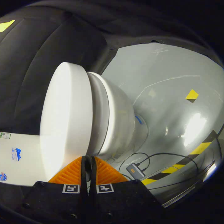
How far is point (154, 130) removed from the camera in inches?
18.47

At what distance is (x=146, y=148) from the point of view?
1.537ft

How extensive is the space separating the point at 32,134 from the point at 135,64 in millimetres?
1269

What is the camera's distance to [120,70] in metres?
0.705

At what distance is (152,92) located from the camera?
1.698 ft

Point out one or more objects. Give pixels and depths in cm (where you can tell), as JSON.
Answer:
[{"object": "toilet lid", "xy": [65, 118]}, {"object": "seat", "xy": [100, 115], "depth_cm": 15.7}, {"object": "glossy grey floor", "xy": [166, 81], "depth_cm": 46.5}]

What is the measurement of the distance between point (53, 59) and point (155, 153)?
943 mm

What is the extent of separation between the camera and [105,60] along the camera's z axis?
0.852 meters

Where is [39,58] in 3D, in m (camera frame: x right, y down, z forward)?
(-0.486, -0.460, 0.499)

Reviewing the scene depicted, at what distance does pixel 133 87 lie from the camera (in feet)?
2.015

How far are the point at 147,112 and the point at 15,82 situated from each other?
93.0cm

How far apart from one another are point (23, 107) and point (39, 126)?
0.321 meters

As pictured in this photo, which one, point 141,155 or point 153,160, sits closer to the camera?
point 153,160

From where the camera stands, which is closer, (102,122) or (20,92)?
(102,122)

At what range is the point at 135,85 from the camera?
23.94 inches

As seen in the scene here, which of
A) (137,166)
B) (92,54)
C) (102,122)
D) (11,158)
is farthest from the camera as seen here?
(92,54)

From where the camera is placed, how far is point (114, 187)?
64mm

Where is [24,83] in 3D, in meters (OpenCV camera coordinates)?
(-0.644, -0.269, 0.535)
